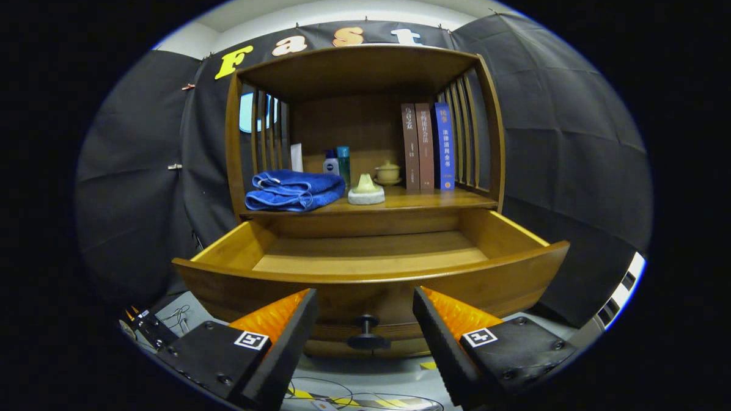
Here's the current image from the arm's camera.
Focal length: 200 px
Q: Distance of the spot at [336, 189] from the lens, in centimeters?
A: 46.0
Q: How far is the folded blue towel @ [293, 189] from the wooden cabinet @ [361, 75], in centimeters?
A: 39.3
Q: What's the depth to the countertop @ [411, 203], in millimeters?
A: 375
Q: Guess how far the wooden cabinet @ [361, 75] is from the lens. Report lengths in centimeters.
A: 43.0
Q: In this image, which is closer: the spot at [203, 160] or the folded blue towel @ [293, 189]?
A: folded blue towel @ [293, 189]
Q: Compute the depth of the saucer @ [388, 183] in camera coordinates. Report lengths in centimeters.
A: 58.7
